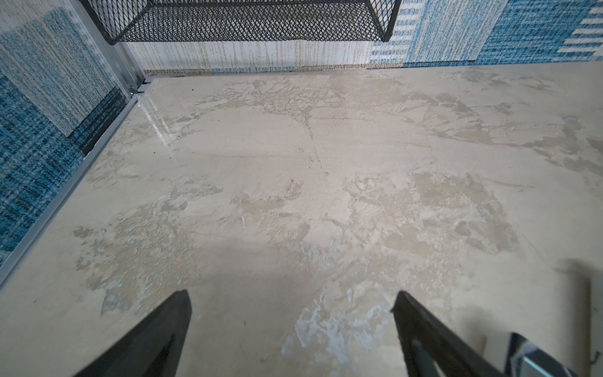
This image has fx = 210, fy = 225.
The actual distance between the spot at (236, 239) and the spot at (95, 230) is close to 0.133 meters.
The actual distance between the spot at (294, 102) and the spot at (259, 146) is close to 0.098 meters.
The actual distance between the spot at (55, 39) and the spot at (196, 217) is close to 0.318 meters.
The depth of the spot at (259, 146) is 0.253 meters.
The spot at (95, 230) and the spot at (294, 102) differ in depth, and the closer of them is the spot at (95, 230).
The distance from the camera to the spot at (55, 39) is 0.281 meters.
